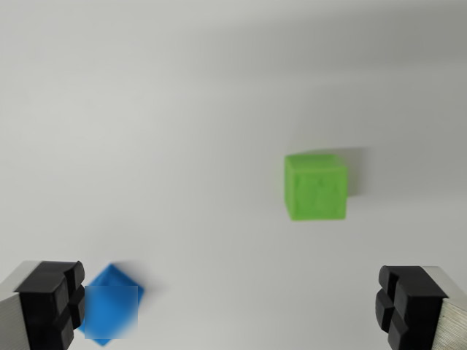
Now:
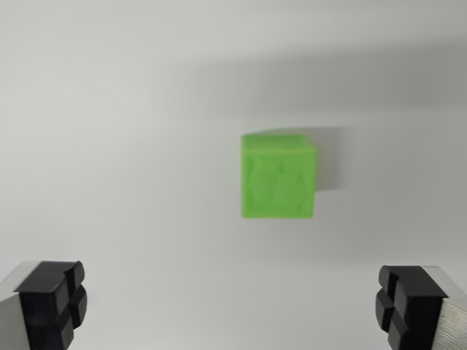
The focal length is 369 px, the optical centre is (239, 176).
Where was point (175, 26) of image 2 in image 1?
[234, 76]
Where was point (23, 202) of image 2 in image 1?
[114, 213]
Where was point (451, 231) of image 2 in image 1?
[454, 225]
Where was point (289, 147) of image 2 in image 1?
[326, 166]
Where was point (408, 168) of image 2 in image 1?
[418, 177]
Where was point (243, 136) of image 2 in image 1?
[286, 157]
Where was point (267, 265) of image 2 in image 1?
[306, 258]
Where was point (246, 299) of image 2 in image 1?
[289, 285]
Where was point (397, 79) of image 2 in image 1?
[407, 109]
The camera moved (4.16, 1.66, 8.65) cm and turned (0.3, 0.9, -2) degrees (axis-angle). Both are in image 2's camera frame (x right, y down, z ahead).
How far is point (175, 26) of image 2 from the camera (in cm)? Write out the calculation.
Match in image 1: (234, 76)
Lens distortion: small
With the camera's turn undone = (234, 76) rotated by (-0.3, -0.9, 2) degrees = (232, 78)
Shift in x = 232 - 175 = 57 px
Pixels from centre = 232 - 239 = -7 px
Depth = (focal length · move right - pixels from centre · move ahead) / shift = (369 · 4.16 - (-7) · 8.65) / 57 = (1535.04 - (-60.55)) / 57 = 1595.59 / 57 = 28.0 cm
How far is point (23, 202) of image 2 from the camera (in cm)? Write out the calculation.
Match in image 1: (114, 213)
Lens distortion: small
With the camera's turn undone = (114, 213) rotated by (-0.3, -0.9, 2) degrees = (106, 211)
Shift in x = 106 - 23 = 83 px
Pixels from centre = 106 - 239 = -133 px
Depth = (focal length · move right - pixels from centre · move ahead) / shift = (369 · 4.16 - (-133) · 8.65) / 83 = (1535.04 - (-1150.45)) / 83 = 2685.49 / 83 = 32.4 cm
